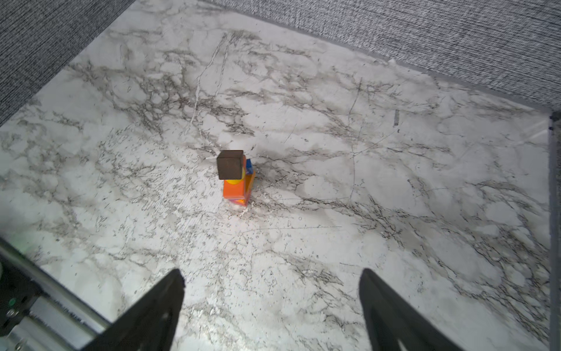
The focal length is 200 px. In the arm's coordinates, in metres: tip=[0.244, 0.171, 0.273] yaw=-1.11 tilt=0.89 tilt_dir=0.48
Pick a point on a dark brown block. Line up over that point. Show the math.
Dark brown block: pixel (230, 157)
Going straight down, the gripper lands at: (274, 267)
Gap right in the image ≈ -0.051 m
Gap up in the image ≈ 0.120 m
Image right, in the arm's axes = (cos(yaw), sin(yaw)) = (cos(-1.11), sin(-1.11)) = (0.445, -0.896)
Image up, in the arm's axes = (-sin(yaw), cos(yaw)) = (0.896, 0.445)
Move = gap right × image right + gap up × image up = -0.051 × (0.445, -0.896) + 0.120 × (0.896, 0.445) = (0.085, 0.099) m
Target = tip + move = (0.244, 0.171) + (0.085, 0.099) = (0.329, 0.270) m
Distance to move = √(0.085² + 0.099²) = 0.130 m
Lined up before moving (within 0.02 m)? 0.130 ≥ 0.02, so no
